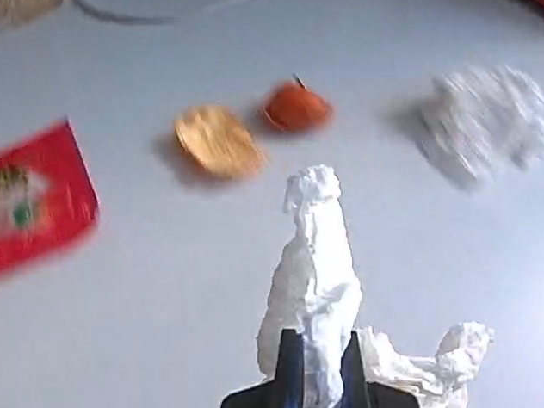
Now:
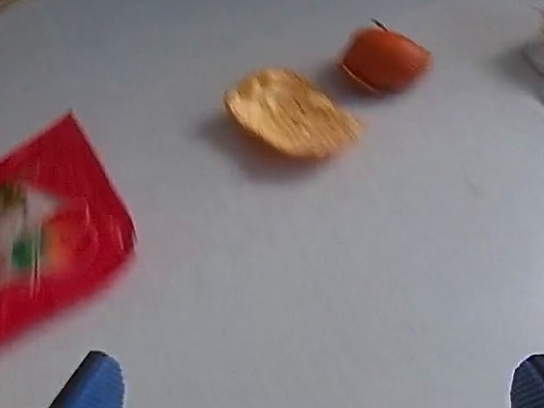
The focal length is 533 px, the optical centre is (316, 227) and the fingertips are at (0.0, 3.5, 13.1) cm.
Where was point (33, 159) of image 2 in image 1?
[34, 150]
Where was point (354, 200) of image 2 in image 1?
[252, 212]
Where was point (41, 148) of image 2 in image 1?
[41, 142]
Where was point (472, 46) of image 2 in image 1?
[375, 101]
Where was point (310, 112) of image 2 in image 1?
[234, 142]
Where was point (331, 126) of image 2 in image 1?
[247, 154]
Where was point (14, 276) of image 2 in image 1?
[13, 231]
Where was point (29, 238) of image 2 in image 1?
[26, 205]
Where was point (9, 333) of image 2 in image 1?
[5, 270]
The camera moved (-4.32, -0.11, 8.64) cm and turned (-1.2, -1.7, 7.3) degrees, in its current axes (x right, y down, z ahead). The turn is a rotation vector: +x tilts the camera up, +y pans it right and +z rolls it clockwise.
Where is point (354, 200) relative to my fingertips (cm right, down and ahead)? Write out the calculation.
Match in image 1: (252, 212)
Lens distortion: small
Without the rotation = (252, 212) rotated by (1.2, 1.7, -7.3) degrees = (266, 208)
Parallax in x = 266 − 354 = -88 px
Pixels from centre = 266 − 316 = -50 px
Depth = (focal length × move right − pixels from centre × move ahead) ÷ parallax = (533 × (-4.32) − (-50) × 8.64) ÷ (-88) = (-2302.56 − (-432)) ÷ (-88) = -1870.56 ÷ (-88) = 21.3 cm
Right of the camera = (x − centre x) × depth ÷ focal length = (354 − 316) × 21.3 ÷ 533 = 1.5 cm
Down from the camera = (y − centre y) × depth ÷ focal length = (200 − 227) × 21.3 ÷ 533 = -1.1 cm
Offset = (right, down, depth) − fingertips = (1.5, -1.1, 21.3) − (0.0, 3.5, 13.1) = (1.5, -4.6, 8.2) cm
Is that point where the fingertips would close? no
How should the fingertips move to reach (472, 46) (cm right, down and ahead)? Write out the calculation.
Match in image 1: (375, 101)
Lens distortion: too large to triangulate
Estimated depth ≈ 26.5 cm
Right of the camera ≈ 8.4 cm
Down from the camera ≈ -9.7 cm
Offset = (right, down, depth) − fingertips = (8.4, -9.7, 26.5) − (0.0, 3.5, 13.1) = (8.4, -13.2, 13.4) cm
Is that point where the fingertips would close? no
